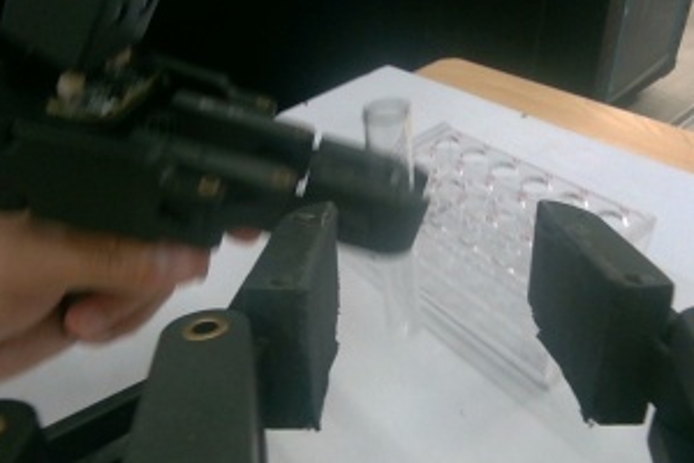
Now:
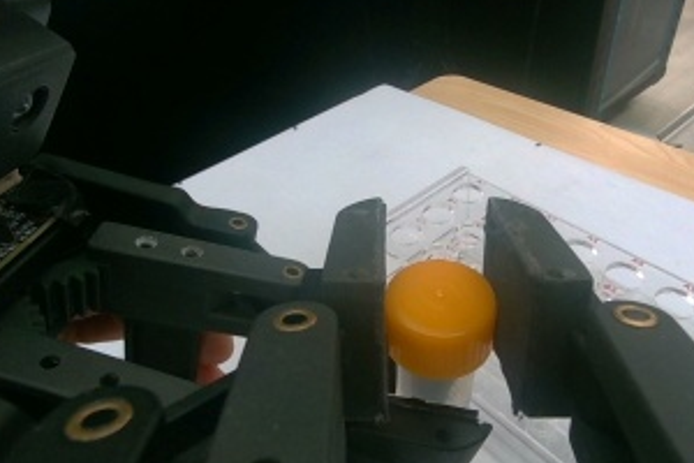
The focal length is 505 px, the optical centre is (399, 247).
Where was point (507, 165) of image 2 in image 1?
[495, 133]
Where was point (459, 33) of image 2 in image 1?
[468, 25]
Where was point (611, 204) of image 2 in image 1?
[585, 165]
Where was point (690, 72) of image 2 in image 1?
out of view
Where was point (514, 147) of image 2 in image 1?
[503, 117]
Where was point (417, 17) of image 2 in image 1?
[427, 10]
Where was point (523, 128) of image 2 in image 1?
[514, 103]
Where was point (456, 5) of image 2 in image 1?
out of view
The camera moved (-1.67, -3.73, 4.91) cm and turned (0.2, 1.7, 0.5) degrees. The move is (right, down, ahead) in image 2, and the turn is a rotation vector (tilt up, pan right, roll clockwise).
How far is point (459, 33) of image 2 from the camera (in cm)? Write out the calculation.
Same point in image 1: (468, 25)
Lens distortion: small
Corrected for the turn = (468, 25) rotated by (-0.2, -1.7, -0.5) degrees = (451, 27)
Disparity in x = 451 - 459 = -8 px, too small to triangulate
Depth by eye ~ 138.8 cm
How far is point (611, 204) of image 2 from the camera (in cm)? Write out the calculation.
Same point in image 1: (585, 165)
Lens distortion: small
Corrected for the turn = (585, 165) rotated by (-0.2, -1.7, -0.5) degrees = (567, 166)
Disparity in x = 567 - 611 = -44 px
Pixels from centre = 567 - 399 = 168 px
Depth = (focal length * move right - pixels from centre * move ahead) / disparity = (505 * (-1.67) - 168 * 4.91) / (-44) = (-843.35 - 824.88) / (-44) = -1668.23 / (-44) = 37.9 cm
